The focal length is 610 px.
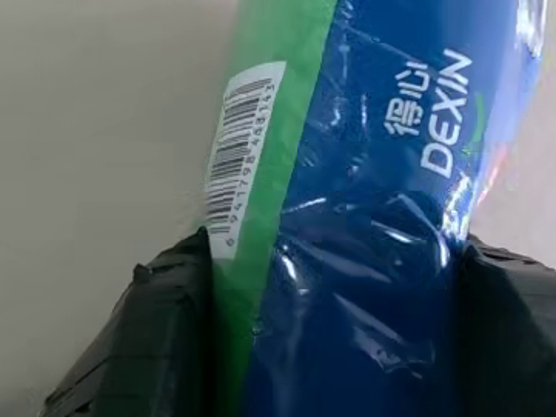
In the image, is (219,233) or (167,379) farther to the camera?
(219,233)

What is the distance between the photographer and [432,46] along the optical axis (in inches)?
3.14

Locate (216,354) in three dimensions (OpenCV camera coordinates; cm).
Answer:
(-0.8, 1.9, 7.8)

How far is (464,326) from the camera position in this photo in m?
0.081

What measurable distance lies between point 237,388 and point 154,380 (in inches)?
0.66

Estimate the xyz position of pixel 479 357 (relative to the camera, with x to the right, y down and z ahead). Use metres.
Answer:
(0.025, 0.019, 0.077)

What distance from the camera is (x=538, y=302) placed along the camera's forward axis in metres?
0.070

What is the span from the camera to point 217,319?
79 millimetres

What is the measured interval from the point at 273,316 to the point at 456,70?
0.040 m

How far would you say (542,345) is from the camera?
0.211ft

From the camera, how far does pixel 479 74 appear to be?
0.082 meters

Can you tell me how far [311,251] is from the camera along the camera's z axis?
2.91 inches

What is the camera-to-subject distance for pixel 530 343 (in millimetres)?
66

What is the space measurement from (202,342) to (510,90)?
58mm

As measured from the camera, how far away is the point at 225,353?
0.252 ft

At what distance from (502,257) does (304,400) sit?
1.29 inches

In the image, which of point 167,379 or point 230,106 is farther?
point 230,106

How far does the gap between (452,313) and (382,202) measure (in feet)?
0.056

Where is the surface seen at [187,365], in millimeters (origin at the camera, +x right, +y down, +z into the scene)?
(-10, 17, 66)
